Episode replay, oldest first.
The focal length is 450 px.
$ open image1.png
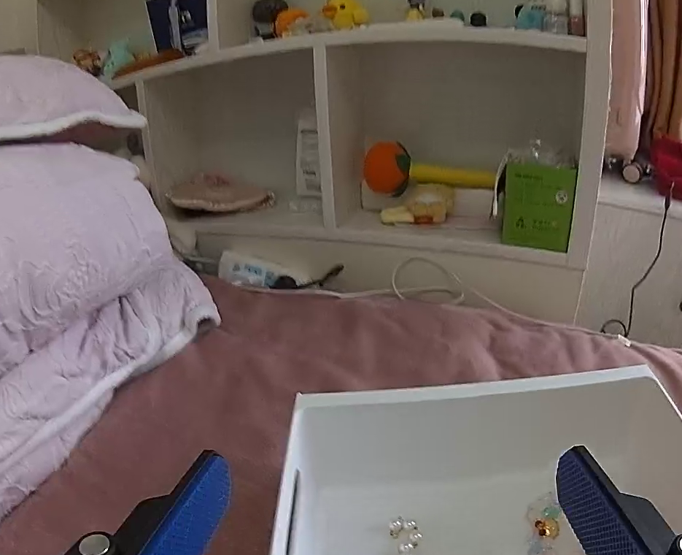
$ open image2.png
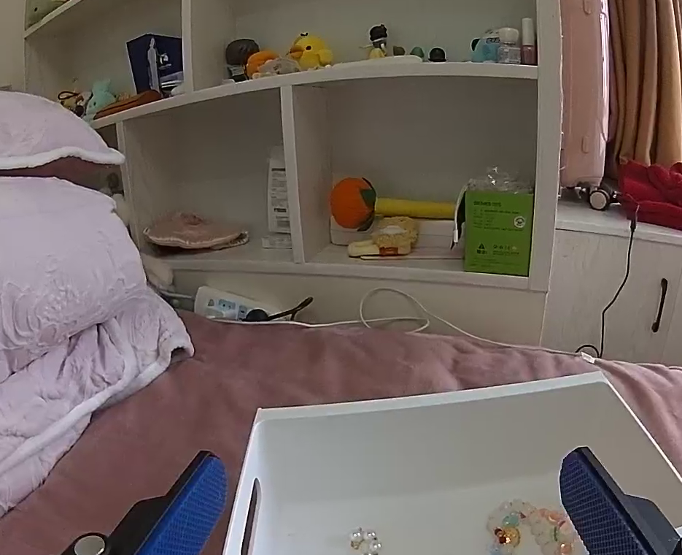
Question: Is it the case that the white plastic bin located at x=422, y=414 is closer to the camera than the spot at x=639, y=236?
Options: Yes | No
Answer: Yes

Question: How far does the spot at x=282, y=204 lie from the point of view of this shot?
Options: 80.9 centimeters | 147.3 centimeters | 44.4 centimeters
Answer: 80.9 centimeters

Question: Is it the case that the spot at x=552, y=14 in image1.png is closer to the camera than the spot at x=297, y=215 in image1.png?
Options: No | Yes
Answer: Yes

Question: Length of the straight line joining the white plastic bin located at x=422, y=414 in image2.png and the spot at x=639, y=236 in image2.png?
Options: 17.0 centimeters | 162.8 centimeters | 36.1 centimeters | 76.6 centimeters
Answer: 76.6 centimeters

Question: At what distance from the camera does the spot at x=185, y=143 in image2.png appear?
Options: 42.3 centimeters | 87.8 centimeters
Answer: 87.8 centimeters

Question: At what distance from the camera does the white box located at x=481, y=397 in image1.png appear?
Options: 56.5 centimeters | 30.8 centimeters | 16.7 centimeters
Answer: 30.8 centimeters

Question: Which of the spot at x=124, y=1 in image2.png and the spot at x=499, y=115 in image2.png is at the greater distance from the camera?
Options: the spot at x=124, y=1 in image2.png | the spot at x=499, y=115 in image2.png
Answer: the spot at x=124, y=1 in image2.png

